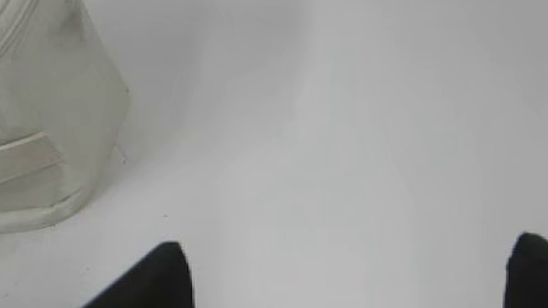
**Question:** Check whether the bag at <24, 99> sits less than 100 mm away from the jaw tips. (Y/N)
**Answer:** N

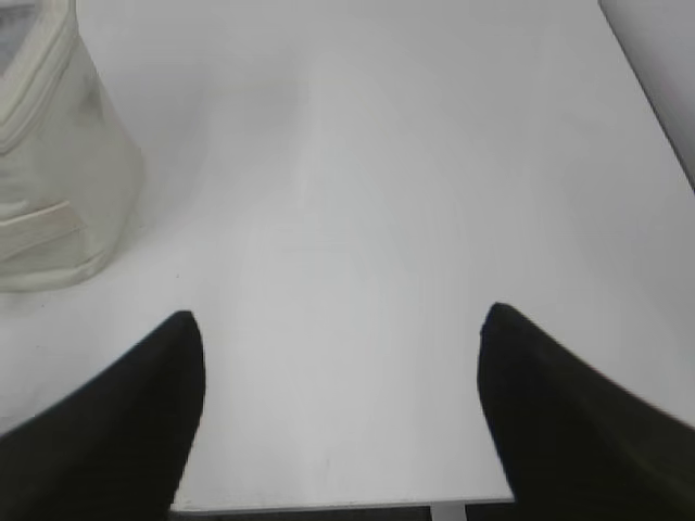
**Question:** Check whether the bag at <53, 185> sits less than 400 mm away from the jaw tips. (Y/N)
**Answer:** Y

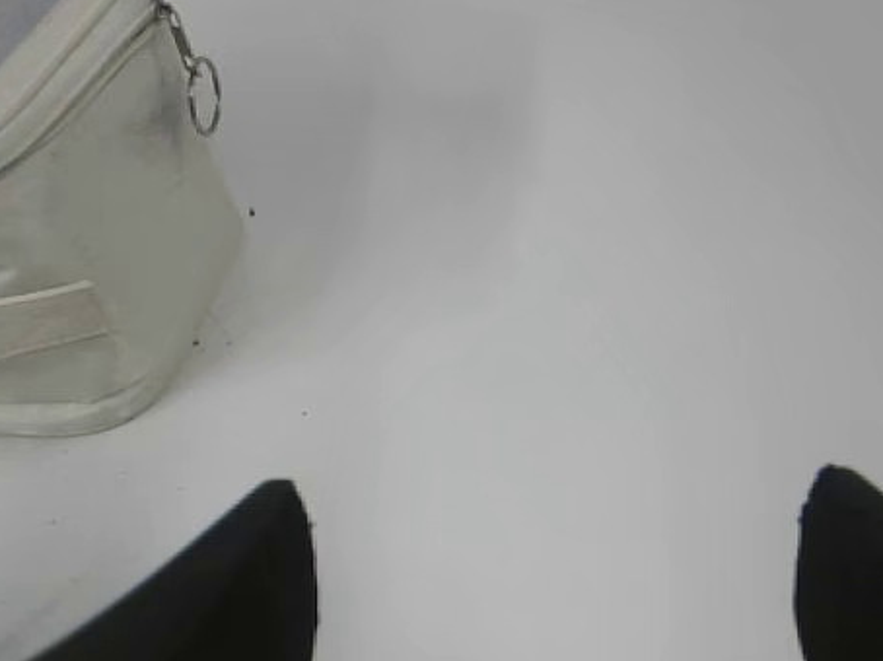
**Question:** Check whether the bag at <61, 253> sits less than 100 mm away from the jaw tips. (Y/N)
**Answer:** N

